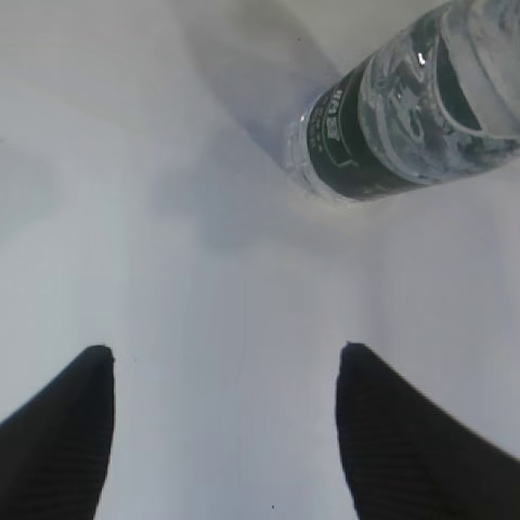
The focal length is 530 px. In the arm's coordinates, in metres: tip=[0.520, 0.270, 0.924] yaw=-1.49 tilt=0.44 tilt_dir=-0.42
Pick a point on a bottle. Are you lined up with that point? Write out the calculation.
Bottle: at (460, 94)
Going straight down, the gripper lands at: (156, 311)
Gap right in the picture ≈ 0.077 m
Gap up in the picture ≈ 0.078 m
Picture right, in the arm's axes = (cos(yaw), sin(yaw)) = (cos(-1.49), sin(-1.49)) = (0.081, -0.997)
Picture up, in the arm's axes = (-sin(yaw), cos(yaw)) = (0.997, 0.081)
Move = gap right · picture right + gap up · picture up = 0.077 · (0.081, -0.997) + 0.078 · (0.997, 0.081) = (0.084, -0.070) m
New position = tip + move = (0.520, 0.270) + (0.084, -0.070) = (0.604, 0.200) m
Length of the move = √(0.084² + (-0.070)²) = 0.109 m
Lined up (within 0.02 m)? 0.109 ≥ 0.02, so no
